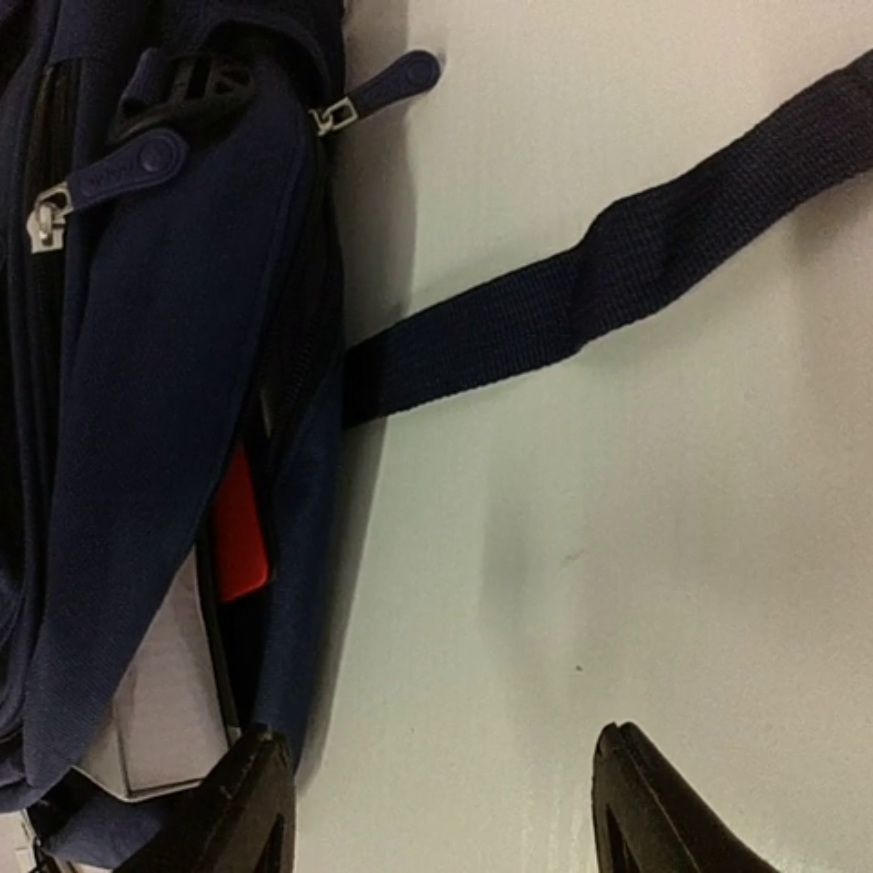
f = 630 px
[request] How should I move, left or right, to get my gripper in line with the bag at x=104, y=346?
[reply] left
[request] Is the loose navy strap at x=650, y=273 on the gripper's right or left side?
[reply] right
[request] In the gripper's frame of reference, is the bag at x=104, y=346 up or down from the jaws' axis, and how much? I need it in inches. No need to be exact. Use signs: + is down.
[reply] -2
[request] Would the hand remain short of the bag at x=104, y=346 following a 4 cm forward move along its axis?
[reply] yes
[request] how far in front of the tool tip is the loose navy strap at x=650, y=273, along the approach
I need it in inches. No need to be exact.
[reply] 2
